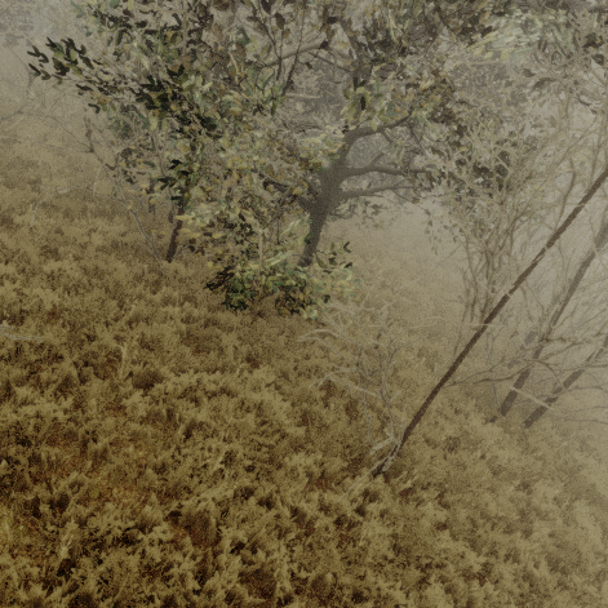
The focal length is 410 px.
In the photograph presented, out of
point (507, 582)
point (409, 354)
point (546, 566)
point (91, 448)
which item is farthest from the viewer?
point (409, 354)

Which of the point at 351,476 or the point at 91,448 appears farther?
the point at 351,476

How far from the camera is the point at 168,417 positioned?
578 centimetres

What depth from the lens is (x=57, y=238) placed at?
25.2ft

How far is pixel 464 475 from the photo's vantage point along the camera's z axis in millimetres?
6449

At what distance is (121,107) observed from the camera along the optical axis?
8.18 m

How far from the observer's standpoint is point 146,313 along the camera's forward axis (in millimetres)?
7061

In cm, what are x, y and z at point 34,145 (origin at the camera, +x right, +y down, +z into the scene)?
(-718, -423, 1063)

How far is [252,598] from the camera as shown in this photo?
4.08m

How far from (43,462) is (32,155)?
904cm

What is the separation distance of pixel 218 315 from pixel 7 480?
13.4ft

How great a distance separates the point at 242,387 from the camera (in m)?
6.31

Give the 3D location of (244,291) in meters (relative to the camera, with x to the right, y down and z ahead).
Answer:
(-0.88, -0.20, 6.03)

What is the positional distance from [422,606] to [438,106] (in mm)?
6174

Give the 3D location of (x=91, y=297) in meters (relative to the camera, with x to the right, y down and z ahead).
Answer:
(-3.25, -0.11, 6.23)

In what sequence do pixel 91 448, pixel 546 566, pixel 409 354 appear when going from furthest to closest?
pixel 409 354 > pixel 546 566 > pixel 91 448

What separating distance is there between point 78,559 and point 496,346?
1063 centimetres

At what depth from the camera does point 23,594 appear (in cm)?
333

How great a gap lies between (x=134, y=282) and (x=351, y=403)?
4.67 meters

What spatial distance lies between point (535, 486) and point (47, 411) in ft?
23.8

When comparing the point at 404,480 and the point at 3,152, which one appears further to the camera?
the point at 3,152

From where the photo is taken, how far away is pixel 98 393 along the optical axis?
17.3 feet

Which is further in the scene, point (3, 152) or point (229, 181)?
point (3, 152)
